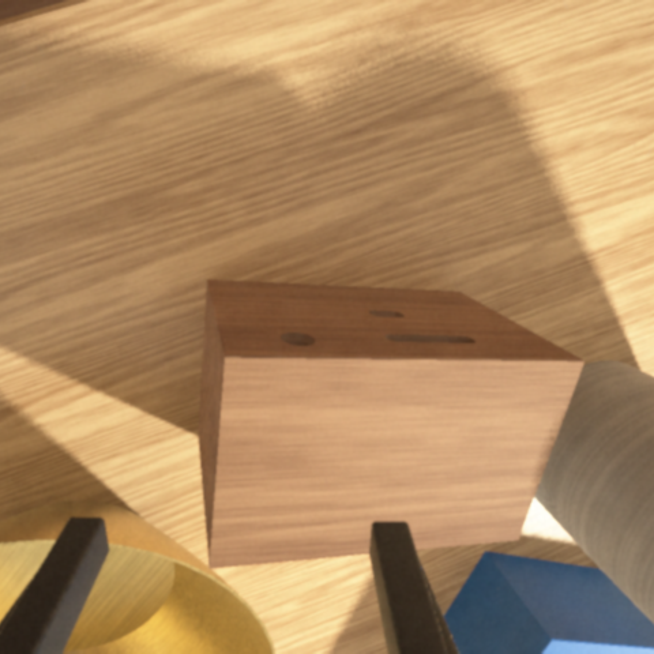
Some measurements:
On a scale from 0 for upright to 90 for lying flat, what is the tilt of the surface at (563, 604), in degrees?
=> 0°
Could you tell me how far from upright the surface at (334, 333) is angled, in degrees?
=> 0°
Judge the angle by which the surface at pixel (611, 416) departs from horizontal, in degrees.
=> 89°
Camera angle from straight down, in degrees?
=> 28°
